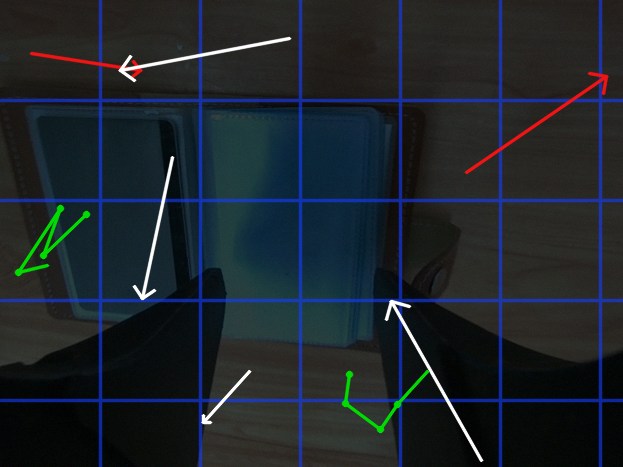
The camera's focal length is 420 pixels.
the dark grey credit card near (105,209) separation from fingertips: 3 inches.
